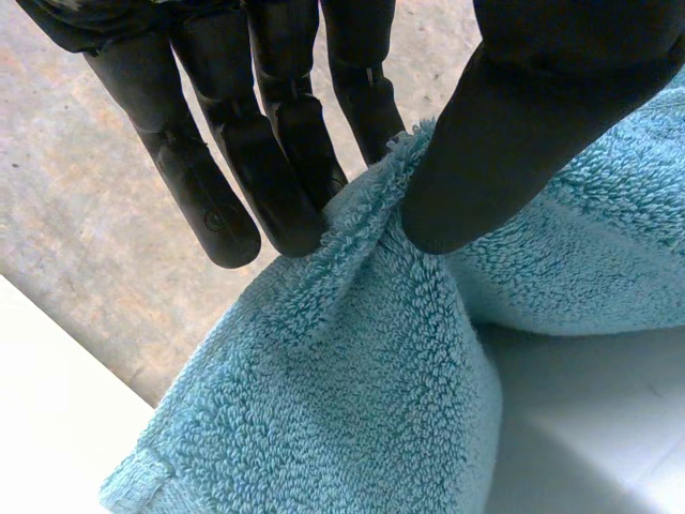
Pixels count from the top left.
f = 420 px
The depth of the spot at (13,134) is 584 millimetres.
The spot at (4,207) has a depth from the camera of 592 millimetres.
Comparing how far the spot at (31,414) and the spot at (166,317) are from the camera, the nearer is the spot at (31,414).
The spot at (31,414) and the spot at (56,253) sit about 247 millimetres from each other.
